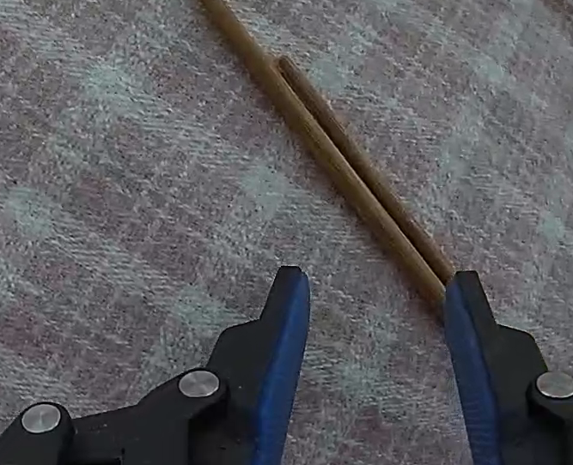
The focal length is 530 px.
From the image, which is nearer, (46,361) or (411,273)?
(46,361)

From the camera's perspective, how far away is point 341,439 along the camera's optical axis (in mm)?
146

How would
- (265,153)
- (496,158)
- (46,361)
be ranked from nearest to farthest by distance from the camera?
(46,361) < (265,153) < (496,158)

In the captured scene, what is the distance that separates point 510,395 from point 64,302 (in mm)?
105

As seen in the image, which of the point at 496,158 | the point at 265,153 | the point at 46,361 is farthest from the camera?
the point at 496,158

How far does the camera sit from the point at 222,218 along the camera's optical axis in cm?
14.1

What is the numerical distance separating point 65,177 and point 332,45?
8.8 centimetres

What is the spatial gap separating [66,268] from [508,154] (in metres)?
0.146

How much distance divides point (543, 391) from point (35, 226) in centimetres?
11.9

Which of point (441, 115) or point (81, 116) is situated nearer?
point (81, 116)

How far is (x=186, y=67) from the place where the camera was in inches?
5.57

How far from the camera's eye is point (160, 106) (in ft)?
0.453

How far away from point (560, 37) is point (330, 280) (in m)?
0.144

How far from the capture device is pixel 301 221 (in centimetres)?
14.8

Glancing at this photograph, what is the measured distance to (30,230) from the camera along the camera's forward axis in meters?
0.126

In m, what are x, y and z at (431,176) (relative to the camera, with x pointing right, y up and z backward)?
(0.046, 0.017, -0.162)

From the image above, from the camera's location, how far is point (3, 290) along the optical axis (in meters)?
0.122

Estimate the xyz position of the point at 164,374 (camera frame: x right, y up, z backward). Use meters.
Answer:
(-0.032, -0.037, -0.133)

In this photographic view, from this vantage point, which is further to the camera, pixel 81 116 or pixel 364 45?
pixel 364 45

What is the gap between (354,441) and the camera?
0.483ft

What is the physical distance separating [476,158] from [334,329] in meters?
0.075

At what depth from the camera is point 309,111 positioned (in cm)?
14.7

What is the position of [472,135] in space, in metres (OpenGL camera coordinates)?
(0.062, 0.032, -0.168)
